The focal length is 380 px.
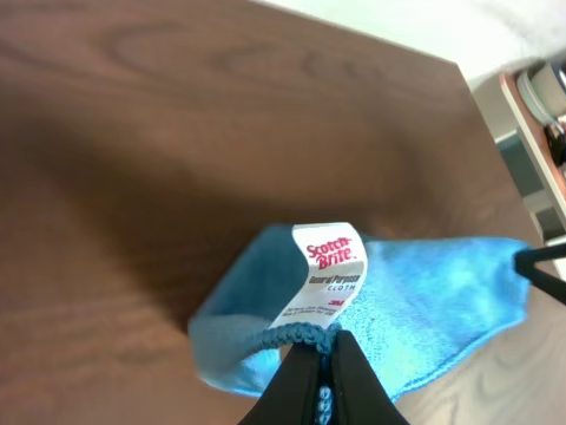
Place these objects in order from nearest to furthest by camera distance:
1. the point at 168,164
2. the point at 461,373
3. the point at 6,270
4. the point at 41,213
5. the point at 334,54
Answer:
1. the point at 6,270
2. the point at 41,213
3. the point at 168,164
4. the point at 461,373
5. the point at 334,54

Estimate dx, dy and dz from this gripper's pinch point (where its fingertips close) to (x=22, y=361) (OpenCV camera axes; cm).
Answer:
(-15.0, 4.8, 12.9)

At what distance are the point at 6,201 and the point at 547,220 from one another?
122.3 centimetres

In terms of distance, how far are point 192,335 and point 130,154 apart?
145mm

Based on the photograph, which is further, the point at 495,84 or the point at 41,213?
the point at 495,84

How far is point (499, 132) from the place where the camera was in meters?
1.100

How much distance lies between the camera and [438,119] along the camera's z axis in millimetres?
678

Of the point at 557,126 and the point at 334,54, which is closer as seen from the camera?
the point at 334,54

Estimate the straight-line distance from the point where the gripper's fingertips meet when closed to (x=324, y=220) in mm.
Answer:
312

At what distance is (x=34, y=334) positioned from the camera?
0.231 meters

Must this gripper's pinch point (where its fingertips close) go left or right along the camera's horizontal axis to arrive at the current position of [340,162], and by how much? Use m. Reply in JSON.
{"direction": "right", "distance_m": 0.061}

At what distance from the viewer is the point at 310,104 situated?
0.465m

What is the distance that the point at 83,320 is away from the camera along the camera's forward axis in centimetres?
24.6

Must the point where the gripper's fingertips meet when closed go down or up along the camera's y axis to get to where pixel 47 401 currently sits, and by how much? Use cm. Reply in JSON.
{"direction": "down", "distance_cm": 7.0}

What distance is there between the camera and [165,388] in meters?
0.258

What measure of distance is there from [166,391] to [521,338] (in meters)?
0.556

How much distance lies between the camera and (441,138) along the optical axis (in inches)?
25.93

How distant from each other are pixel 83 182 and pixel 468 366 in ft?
1.526

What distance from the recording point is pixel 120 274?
0.269 m

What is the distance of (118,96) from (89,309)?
0.168 meters

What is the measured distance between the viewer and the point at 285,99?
1.447 ft

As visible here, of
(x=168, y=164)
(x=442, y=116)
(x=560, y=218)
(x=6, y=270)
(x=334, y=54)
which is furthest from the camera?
(x=560, y=218)

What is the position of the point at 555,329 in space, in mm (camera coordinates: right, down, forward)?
(510, 220, 661)

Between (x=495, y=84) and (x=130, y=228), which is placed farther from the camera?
(x=495, y=84)

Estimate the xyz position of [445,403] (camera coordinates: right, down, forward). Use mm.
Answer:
(181, 213, 409)

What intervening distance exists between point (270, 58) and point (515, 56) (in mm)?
889

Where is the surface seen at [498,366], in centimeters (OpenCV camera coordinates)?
(29.8, 21.4, 49.9)
